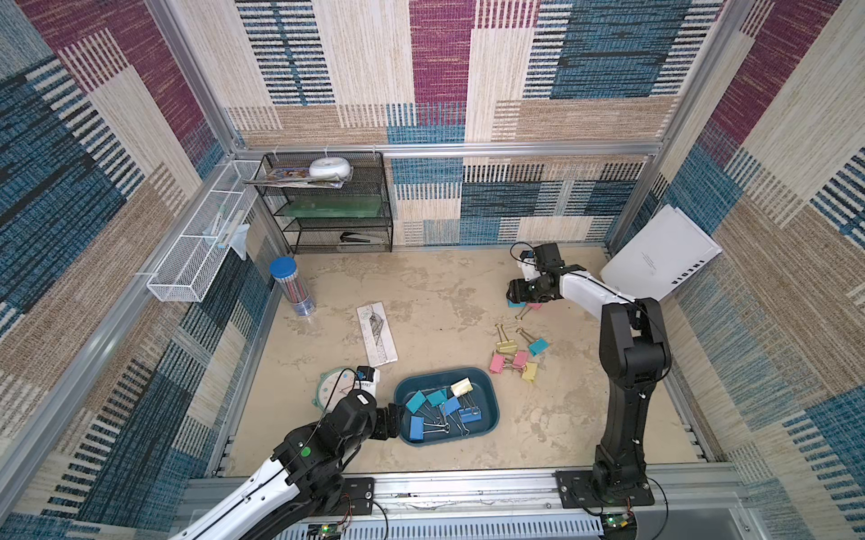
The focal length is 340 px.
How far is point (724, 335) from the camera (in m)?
0.793
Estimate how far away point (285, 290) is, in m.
0.953
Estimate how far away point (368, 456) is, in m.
0.806
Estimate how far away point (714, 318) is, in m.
0.824
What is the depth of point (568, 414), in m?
0.863
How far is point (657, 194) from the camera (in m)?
1.021
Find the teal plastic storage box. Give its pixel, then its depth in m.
(437, 406), 0.855 m
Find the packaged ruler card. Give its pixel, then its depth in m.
(381, 349), 0.972 m
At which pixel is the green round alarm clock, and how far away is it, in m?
(332, 383), 0.892 m
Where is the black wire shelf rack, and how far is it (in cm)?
(318, 200), 106.6 cm
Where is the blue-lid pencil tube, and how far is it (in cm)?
(284, 270), 91.5 cm
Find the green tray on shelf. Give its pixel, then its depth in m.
(360, 205), 1.079 m
